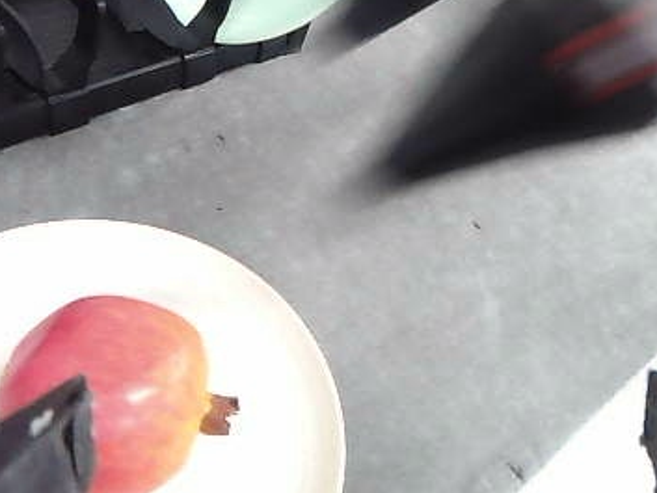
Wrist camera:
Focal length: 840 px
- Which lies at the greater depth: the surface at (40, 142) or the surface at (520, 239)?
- I think the surface at (520, 239).
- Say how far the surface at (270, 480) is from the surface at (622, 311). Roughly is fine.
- It's about 26 cm.
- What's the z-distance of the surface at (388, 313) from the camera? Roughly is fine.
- 47 cm from the camera.
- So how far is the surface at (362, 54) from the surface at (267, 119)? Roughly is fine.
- I'd say 11 cm.
